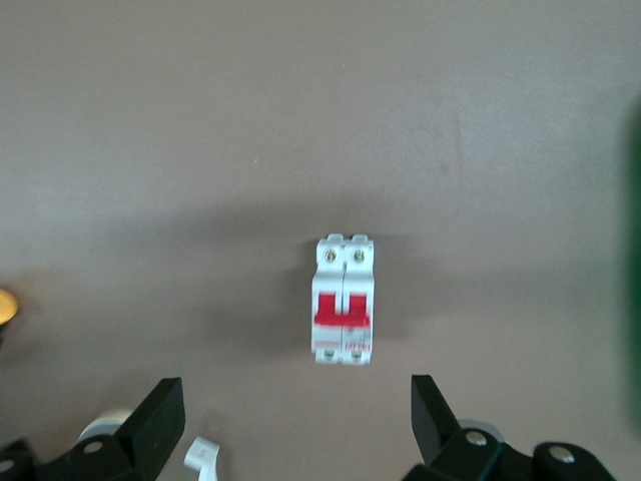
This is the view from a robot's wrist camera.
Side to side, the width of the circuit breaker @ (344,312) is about 3.6 centimetres.
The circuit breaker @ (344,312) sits 22.3 centimetres from the camera.
